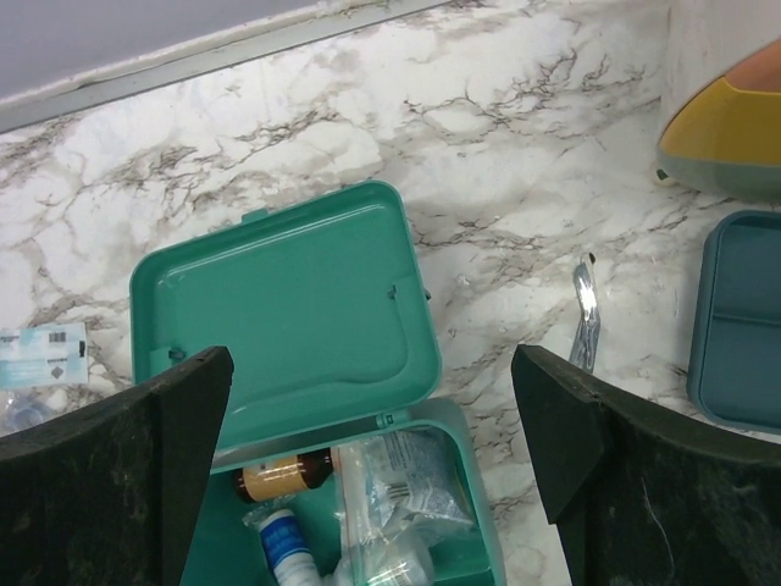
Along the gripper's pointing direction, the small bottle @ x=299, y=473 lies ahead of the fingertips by 5.1cm.
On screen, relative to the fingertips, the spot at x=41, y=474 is lower.
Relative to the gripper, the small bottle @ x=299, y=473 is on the left.
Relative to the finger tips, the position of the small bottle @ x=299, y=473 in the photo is lower.
